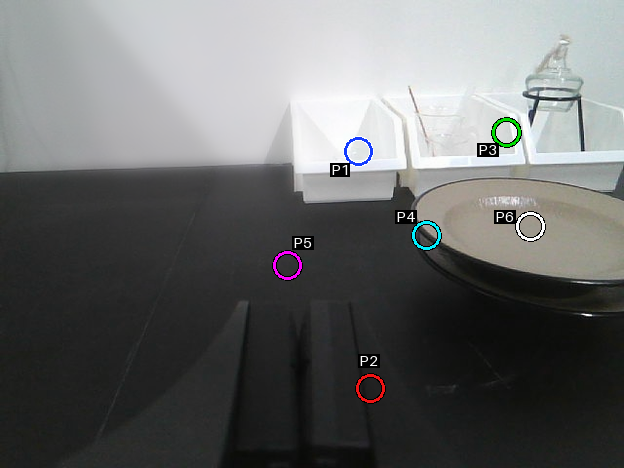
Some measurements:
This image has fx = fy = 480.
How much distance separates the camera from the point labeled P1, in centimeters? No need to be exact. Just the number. 86
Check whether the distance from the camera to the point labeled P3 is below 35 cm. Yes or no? No
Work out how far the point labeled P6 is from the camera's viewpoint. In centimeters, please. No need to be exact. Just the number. 48
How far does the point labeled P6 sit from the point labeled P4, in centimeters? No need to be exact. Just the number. 13
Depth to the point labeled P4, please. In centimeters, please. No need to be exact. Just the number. 43
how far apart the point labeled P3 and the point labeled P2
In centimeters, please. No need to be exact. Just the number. 68
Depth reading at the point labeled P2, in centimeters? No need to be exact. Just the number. 9
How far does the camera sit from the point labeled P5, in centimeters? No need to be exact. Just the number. 53
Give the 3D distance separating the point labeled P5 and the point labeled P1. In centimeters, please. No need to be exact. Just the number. 39
